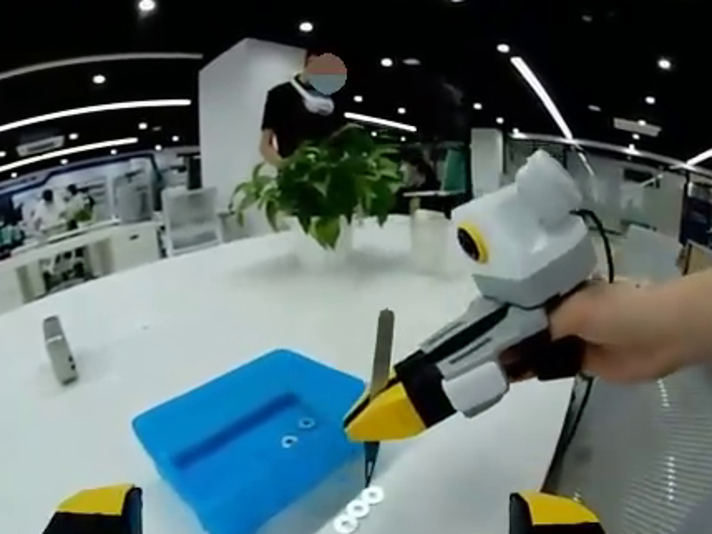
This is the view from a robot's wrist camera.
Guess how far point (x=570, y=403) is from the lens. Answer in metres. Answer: Approximately 0.309 m
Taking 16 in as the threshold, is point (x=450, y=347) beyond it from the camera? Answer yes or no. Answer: No
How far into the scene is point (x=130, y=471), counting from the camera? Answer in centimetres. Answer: Approximately 21.3 cm
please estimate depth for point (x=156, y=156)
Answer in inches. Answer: Approximately 197.7 in
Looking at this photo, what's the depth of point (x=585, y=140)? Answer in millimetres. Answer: Approximately 4517 mm
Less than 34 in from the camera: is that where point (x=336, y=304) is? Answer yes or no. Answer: Yes
